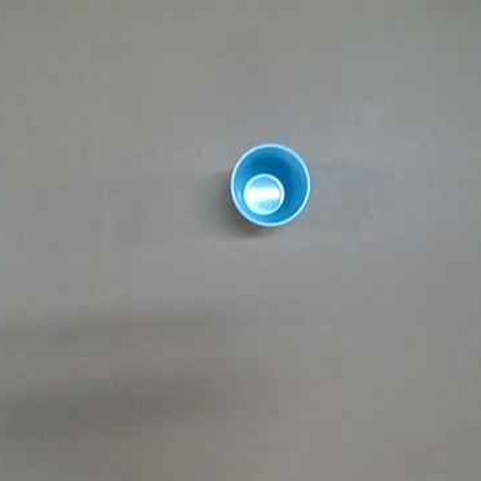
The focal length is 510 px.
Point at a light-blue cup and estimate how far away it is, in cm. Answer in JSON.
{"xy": [270, 178], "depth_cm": 60.2}
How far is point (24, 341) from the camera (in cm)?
63.3
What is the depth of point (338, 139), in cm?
60.1
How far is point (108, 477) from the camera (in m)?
0.66
